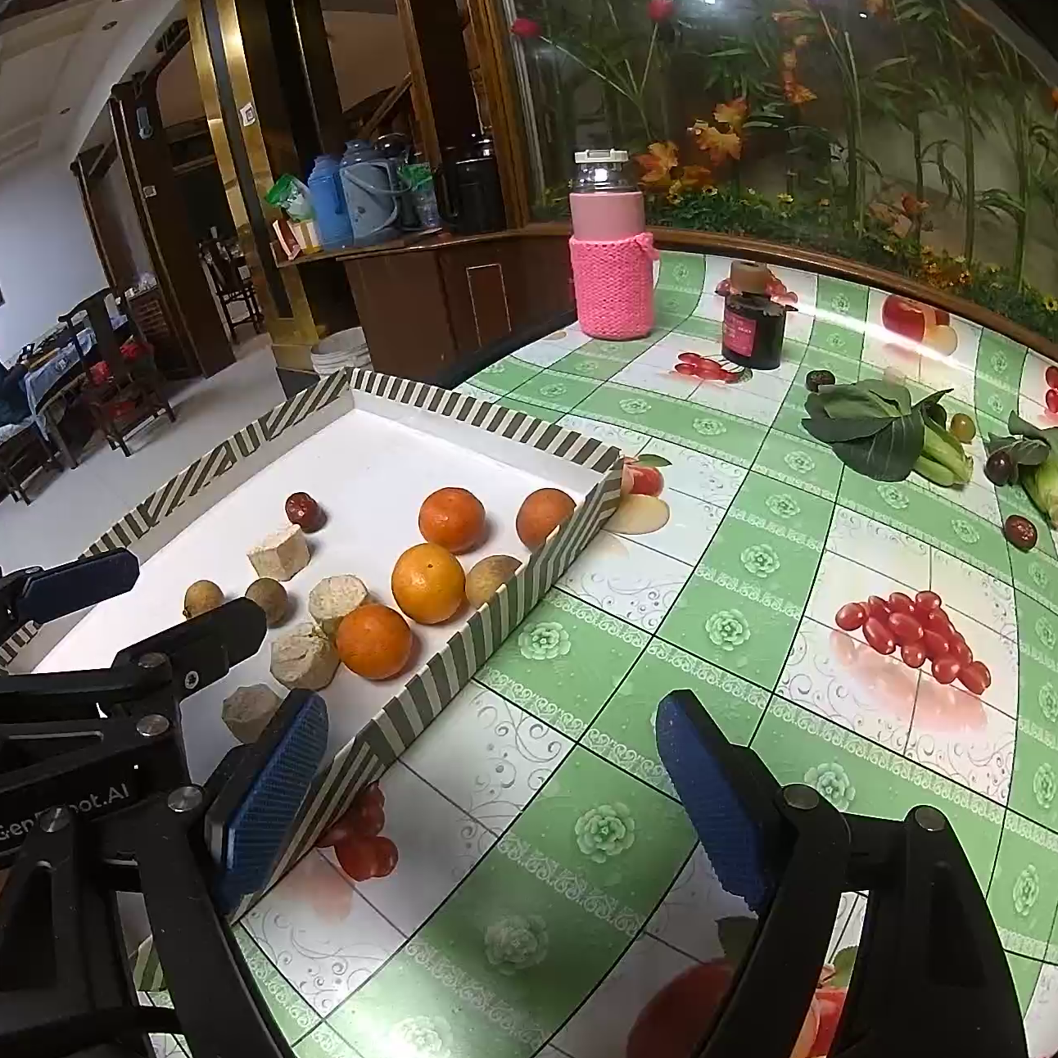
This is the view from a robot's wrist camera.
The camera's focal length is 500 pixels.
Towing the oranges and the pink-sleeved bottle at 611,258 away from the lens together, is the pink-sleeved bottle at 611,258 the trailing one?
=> no
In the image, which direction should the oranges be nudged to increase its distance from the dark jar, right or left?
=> left
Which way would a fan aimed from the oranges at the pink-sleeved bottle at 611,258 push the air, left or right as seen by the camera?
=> right
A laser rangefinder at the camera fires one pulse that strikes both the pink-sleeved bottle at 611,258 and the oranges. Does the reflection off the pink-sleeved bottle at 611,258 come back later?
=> yes
